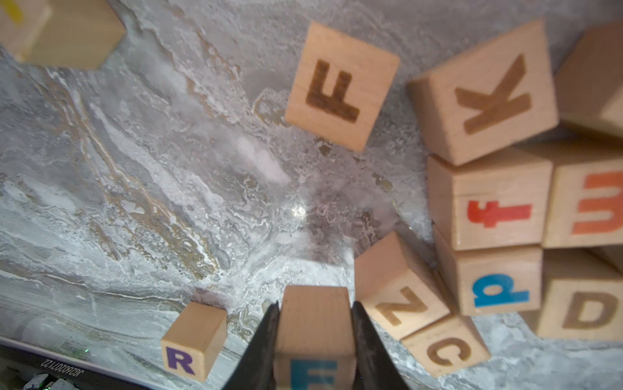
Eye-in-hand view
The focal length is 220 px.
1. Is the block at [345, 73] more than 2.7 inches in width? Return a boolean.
False
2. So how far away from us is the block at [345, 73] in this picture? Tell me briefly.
Depth: 2.7 inches.
